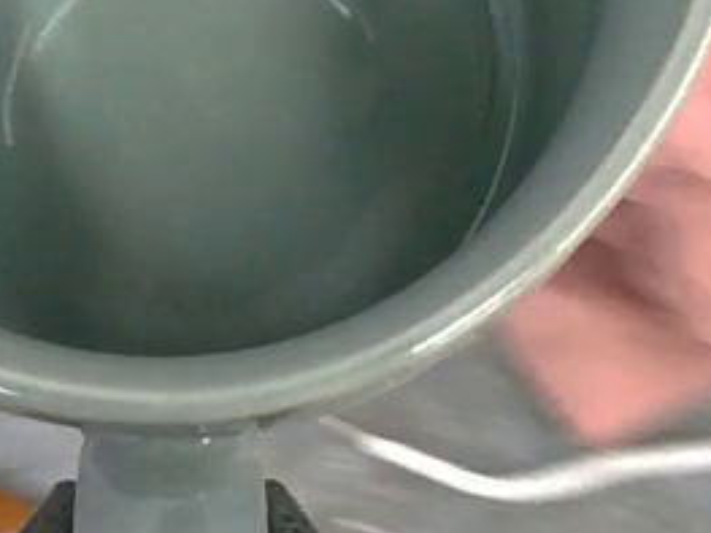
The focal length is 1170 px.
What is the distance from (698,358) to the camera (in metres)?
0.287

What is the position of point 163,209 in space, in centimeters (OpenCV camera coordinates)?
(-2.2, -0.6, 13.0)

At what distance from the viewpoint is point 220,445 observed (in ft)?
0.361

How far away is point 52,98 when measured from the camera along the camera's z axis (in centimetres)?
13.0

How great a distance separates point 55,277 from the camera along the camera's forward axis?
12.8 cm

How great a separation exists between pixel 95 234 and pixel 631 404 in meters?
0.184

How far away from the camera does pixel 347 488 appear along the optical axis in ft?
0.935

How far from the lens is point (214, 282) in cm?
13.0

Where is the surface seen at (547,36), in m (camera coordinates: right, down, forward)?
(0.019, -0.024, 0.129)

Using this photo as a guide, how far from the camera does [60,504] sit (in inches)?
4.98

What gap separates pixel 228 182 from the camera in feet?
0.430

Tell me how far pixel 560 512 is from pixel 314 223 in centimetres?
17.7

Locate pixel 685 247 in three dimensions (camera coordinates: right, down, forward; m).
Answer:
(0.066, -0.003, 0.253)

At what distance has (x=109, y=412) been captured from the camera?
9.0 cm
